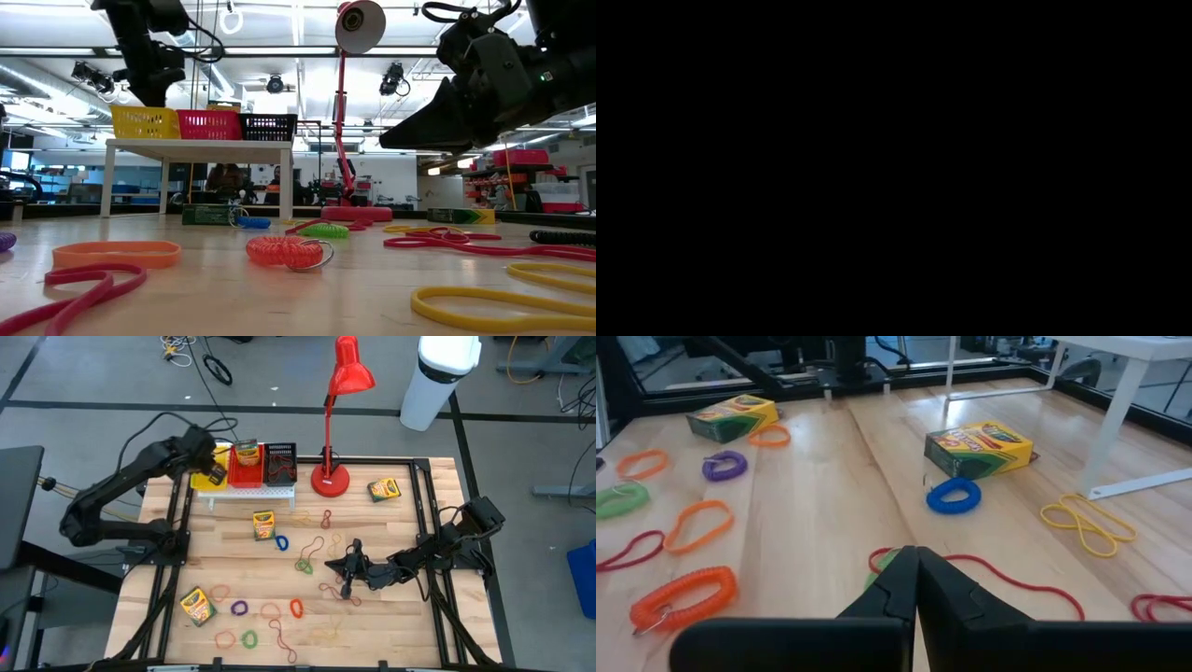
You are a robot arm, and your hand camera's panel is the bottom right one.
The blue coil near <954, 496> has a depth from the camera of 0.298 metres.
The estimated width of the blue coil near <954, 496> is 0.051 metres.
